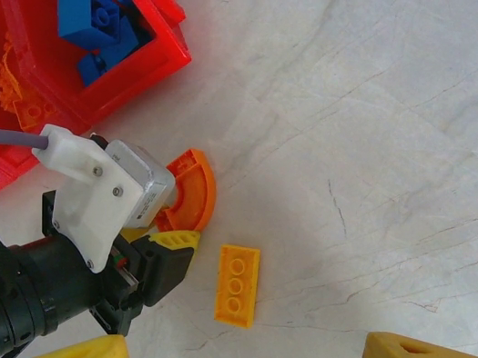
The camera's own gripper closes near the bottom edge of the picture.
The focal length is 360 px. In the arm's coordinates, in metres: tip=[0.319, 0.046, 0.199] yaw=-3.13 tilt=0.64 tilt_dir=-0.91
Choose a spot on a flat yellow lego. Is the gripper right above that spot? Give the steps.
Flat yellow lego: at (237, 284)
Where the gripper would land: (348, 273)
Gap right in the picture ≈ -0.087 m
Gap up in the picture ≈ -0.011 m
Picture right, in the arm's axes = (cos(yaw), sin(yaw)) = (cos(-3.13), sin(-3.13)) = (-1.000, -0.012)
Picture up, in the arm's axes = (-sin(yaw), cos(yaw)) = (0.012, -1.000)
Move = gap right · picture right + gap up · picture up = -0.087 · (-1.000, -0.012) + (-0.011) · (0.012, -1.000) = (0.087, 0.012) m
Target = tip + move = (0.319, 0.046) + (0.087, 0.012) = (0.406, 0.058) m
Length of the move = √(0.087² + 0.012²) = 0.088 m
Lined up (within 0.02 m)? 0.088 ≥ 0.02, so no
